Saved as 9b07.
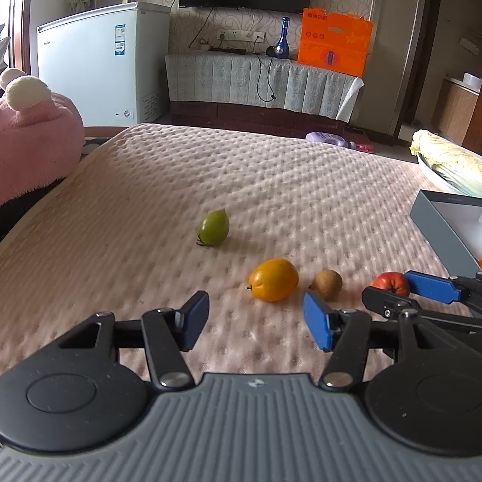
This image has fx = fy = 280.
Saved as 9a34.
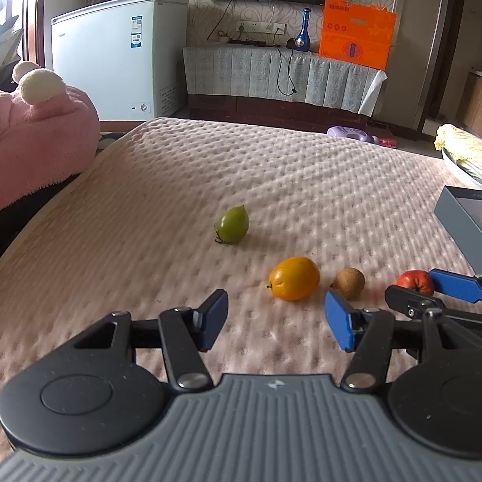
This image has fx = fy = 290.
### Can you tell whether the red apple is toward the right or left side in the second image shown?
right

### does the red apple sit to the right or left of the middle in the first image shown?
right

